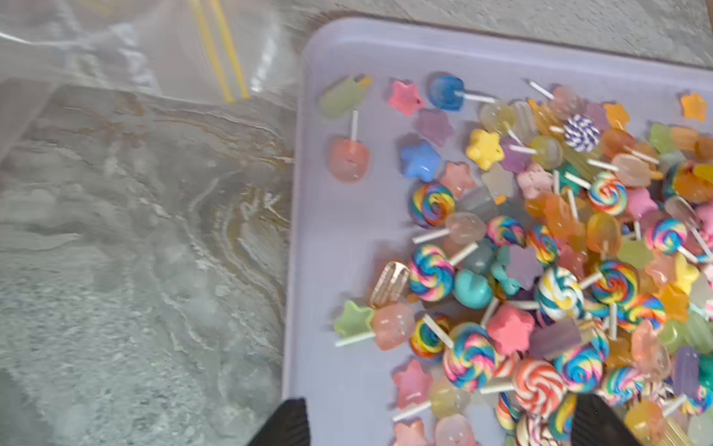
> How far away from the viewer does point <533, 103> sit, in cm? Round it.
Around 28 cm
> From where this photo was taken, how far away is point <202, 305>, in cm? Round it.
Around 24 cm
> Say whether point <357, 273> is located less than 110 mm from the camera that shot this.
No
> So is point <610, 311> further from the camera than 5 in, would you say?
Yes
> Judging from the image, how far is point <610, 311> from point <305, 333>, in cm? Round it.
Around 16 cm
